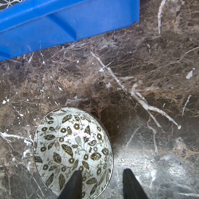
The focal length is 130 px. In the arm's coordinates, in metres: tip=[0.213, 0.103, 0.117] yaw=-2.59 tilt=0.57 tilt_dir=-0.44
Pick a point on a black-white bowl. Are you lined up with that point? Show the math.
Black-white bowl: at (73, 149)
Going straight down, the gripper lands at: (124, 138)
Gap right in the picture ≈ -0.086 m
Gap up in the picture ≈ -0.021 m
Picture right, in the arm's axes = (cos(yaw), sin(yaw)) = (cos(-2.59), sin(-2.59)) = (-0.852, -0.524)
Picture up, in the arm's axes = (-sin(yaw), cos(yaw)) = (0.524, -0.852)
Move = gap right * picture right + gap up * picture up = -0.086 * (-0.852, -0.524) + (-0.021) * (0.524, -0.852) = (0.062, 0.063) m
Goal = tip + move = (0.213, 0.103) + (0.062, 0.063) = (0.275, 0.166) m
Distance to move = sqrt(0.062^2 + 0.063^2) = 0.088 m
Lined up (within 0.02 m)? 0.088 >= 0.02, so no
